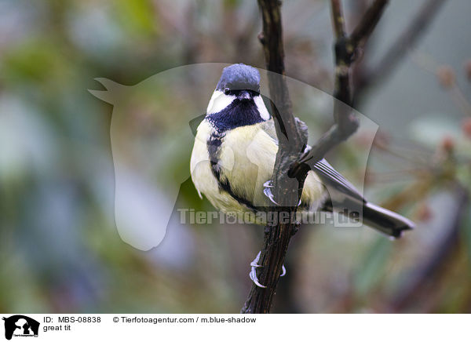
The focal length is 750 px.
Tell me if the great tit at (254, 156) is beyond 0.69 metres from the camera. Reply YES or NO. NO
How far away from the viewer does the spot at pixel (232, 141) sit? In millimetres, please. Approximately 383 millimetres.
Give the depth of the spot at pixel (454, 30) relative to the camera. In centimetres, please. It's roughly 57.0 centimetres from the lens.
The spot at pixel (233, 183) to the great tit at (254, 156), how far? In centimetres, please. approx 1.8 centimetres
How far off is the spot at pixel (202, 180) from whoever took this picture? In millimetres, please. Somewhere near 385 millimetres.
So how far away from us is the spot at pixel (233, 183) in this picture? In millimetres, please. About 389 millimetres from the camera.
